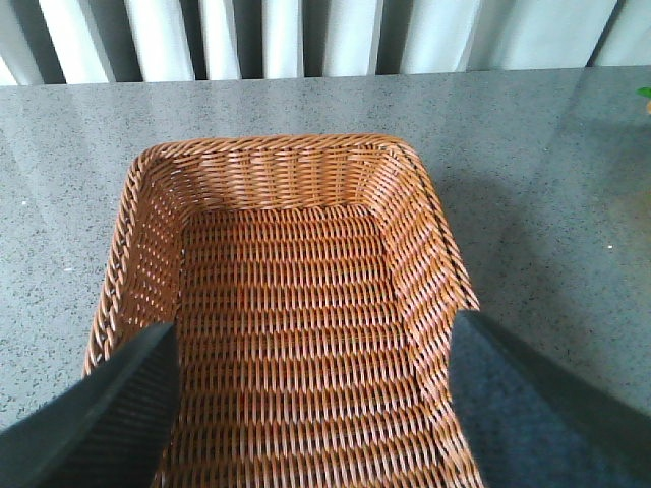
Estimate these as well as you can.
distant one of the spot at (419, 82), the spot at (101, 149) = The spot at (419, 82).
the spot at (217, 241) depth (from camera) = 17 inches.
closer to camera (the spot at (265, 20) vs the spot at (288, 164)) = The spot at (288, 164).
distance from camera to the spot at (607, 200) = 20 inches.
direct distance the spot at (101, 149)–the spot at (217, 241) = 8 inches.
